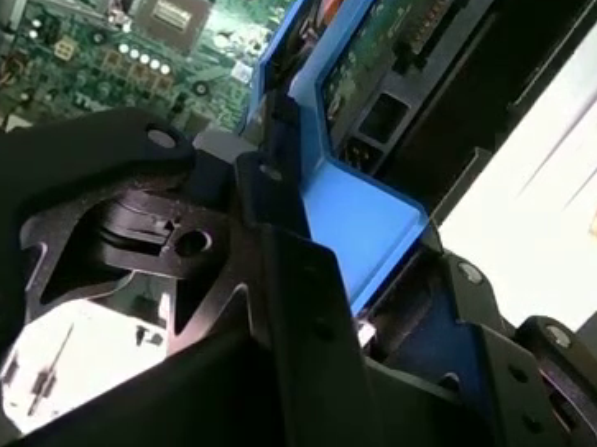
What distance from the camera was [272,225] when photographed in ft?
0.319

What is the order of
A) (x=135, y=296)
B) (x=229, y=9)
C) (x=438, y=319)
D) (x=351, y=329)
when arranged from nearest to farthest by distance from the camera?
(x=351, y=329), (x=438, y=319), (x=135, y=296), (x=229, y=9)

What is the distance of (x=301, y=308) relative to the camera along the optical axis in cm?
8.5

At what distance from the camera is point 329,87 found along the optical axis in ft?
0.504

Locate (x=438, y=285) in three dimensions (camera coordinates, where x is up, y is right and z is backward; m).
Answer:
(-0.012, 0.027, -0.125)

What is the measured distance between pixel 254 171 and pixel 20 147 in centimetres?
4.1

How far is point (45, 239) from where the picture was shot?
8.9 cm

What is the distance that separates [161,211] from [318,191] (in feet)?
0.111

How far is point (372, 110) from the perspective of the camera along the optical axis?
5.19 inches

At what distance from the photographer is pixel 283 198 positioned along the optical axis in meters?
0.113

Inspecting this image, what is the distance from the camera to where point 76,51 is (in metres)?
0.428

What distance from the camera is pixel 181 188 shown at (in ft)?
0.363

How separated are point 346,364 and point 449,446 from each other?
19 millimetres

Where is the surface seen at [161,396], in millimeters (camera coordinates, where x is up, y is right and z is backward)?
(-19, -15, -73)

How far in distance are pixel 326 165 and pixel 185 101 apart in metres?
0.341

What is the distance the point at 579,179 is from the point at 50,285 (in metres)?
0.482

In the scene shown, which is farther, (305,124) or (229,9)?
(229,9)

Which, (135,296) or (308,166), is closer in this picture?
(308,166)

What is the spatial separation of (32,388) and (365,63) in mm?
555

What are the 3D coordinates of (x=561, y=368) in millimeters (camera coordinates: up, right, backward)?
(-26, 47, -116)

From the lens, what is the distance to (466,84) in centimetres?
12.6

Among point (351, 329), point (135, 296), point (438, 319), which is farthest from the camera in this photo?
point (135, 296)
